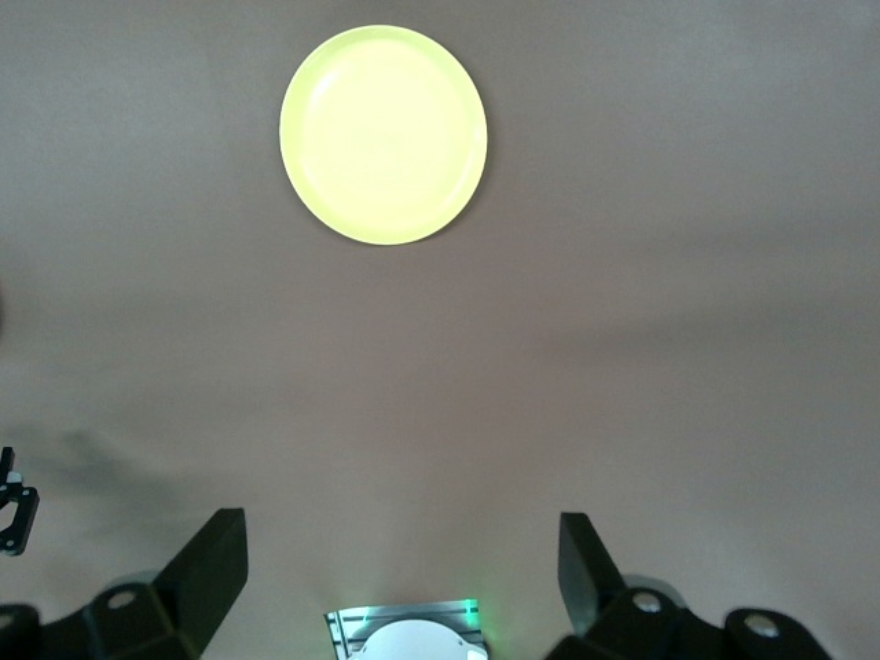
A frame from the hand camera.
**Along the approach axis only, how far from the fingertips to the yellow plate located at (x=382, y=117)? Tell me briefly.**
Approx. 13.4 inches.

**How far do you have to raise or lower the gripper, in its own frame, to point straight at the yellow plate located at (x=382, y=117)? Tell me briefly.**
You'd move 8.5 inches up.

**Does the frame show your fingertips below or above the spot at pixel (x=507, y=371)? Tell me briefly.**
In the frame, the fingertips are below the spot at pixel (x=507, y=371).

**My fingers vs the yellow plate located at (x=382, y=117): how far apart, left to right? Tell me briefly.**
Probably 1.6 inches to the left.

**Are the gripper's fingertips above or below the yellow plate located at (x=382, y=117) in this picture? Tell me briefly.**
In the picture, the gripper's fingertips are below the yellow plate located at (x=382, y=117).

